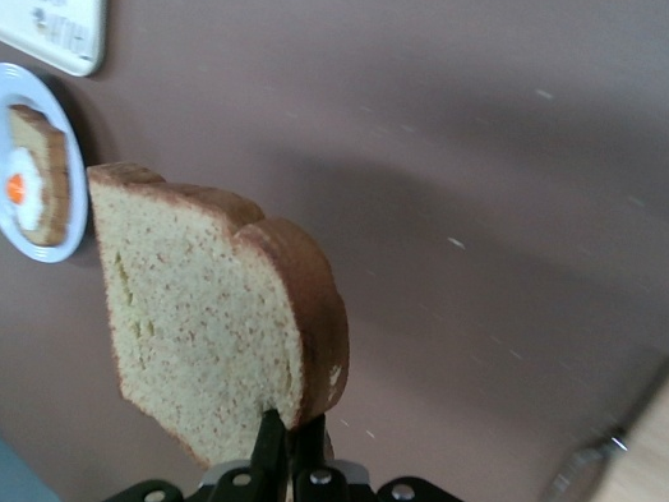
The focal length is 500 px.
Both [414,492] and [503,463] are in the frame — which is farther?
[503,463]

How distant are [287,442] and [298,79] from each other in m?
0.29

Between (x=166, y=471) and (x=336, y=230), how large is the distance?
0.43 m

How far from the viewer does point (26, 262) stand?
662 mm

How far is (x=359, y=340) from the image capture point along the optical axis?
0.41m

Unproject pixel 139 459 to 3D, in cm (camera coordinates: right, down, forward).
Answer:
(-25.8, 27.6, 64.3)

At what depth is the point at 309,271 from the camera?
14.3 centimetres

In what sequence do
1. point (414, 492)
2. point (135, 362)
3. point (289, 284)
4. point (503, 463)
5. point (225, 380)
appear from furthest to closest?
1. point (503, 463)
2. point (135, 362)
3. point (225, 380)
4. point (289, 284)
5. point (414, 492)

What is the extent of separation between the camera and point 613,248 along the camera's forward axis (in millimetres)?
293

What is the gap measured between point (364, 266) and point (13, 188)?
40.1cm

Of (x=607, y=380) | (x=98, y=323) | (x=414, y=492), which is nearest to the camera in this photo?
(x=414, y=492)

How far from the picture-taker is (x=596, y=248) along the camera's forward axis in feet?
0.98

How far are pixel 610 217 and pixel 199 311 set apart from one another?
243mm

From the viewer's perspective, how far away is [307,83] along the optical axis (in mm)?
367

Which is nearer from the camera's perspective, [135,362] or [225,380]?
[225,380]

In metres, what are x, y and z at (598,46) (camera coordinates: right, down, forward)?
(0.144, -0.111, 0.270)

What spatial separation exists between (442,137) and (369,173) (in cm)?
6.0

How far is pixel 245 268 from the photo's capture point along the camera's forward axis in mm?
148

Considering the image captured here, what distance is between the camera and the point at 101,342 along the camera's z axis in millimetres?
611

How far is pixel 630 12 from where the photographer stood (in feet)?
0.85

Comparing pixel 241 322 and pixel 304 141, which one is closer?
pixel 241 322

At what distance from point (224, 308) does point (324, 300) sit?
3.9 cm

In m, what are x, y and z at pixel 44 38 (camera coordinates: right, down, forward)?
(-0.301, -0.219, 0.504)
